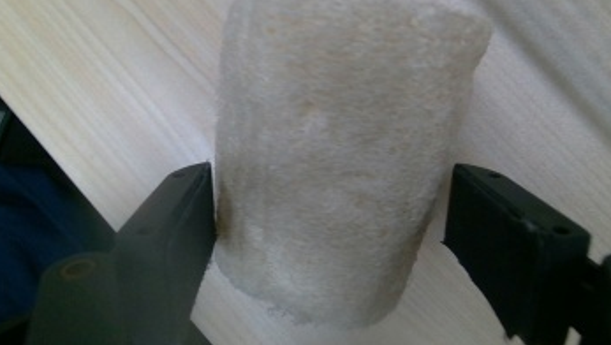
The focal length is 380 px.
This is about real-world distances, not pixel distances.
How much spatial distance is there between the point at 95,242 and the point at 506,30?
0.252 meters

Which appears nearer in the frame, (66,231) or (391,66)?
(391,66)

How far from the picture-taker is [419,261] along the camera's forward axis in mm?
142

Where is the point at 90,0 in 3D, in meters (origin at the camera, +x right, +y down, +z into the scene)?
(-0.091, -0.073, 0.158)

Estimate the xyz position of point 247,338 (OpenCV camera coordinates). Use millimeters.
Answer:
(-26, 74, 172)

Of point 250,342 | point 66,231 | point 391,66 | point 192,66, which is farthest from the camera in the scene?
point 66,231

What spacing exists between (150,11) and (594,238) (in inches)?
7.06

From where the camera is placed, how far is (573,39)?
0.373 ft

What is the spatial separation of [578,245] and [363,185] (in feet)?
0.125

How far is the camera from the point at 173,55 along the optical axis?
15.2 cm

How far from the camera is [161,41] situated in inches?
6.01

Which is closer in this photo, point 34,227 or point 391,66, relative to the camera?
point 391,66

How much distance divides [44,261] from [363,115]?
0.264 meters

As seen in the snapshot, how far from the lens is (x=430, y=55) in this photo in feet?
0.213

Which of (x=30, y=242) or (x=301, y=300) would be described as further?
(x=30, y=242)

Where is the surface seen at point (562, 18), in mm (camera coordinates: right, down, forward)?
(76, -46, 113)

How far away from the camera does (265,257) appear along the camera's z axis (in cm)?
8.4

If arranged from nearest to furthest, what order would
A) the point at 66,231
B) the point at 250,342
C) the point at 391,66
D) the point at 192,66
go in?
the point at 391,66 < the point at 192,66 < the point at 250,342 < the point at 66,231

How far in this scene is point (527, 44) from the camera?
11.7 centimetres

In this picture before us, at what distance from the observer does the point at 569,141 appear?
120 millimetres

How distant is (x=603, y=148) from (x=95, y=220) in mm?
268

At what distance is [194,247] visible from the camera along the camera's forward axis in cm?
8.1

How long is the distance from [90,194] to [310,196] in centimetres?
14.5
